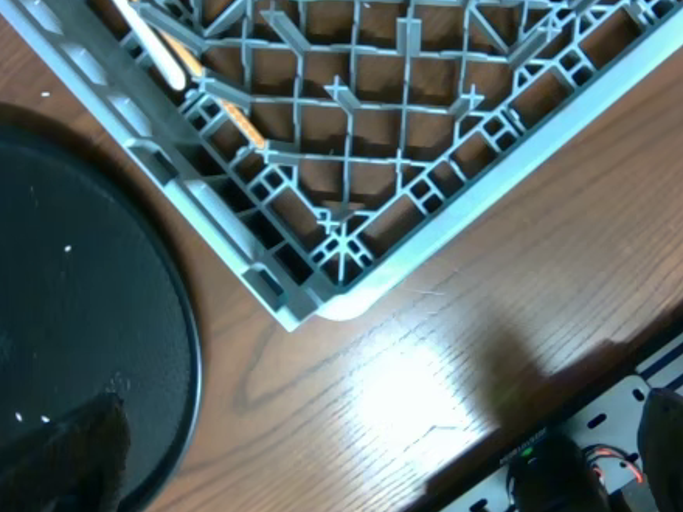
Tell me the distance from the viewpoint to pixel column 14, row 190. (in cm)
40.5 centimeters
What's the distance from my viewpoint to pixel column 281, row 390 in cm?
41.3 centimeters
Pixel column 33, row 16 to pixel column 281, row 390, how far in cm?
29.9 centimeters
How far into the scene is pixel column 284, row 441, counting from the camera in cm?
42.0 centimeters
